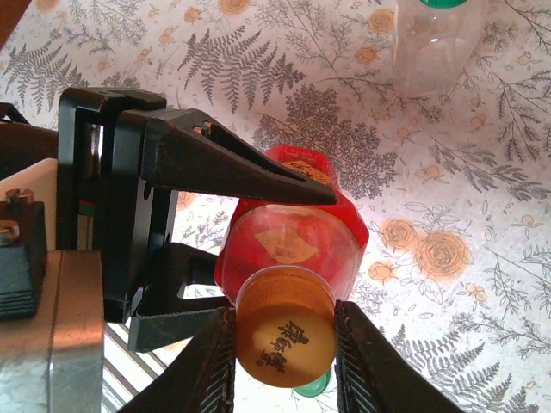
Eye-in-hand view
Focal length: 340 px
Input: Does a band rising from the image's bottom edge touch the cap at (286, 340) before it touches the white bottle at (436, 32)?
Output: yes
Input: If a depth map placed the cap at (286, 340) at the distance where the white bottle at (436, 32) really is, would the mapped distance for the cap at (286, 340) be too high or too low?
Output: too high
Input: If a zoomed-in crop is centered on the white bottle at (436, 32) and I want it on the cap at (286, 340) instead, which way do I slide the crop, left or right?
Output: left
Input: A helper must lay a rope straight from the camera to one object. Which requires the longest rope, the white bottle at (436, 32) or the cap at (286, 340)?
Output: the white bottle
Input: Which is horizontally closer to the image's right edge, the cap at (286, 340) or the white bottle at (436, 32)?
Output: the white bottle
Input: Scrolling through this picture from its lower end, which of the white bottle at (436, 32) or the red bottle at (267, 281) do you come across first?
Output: the red bottle
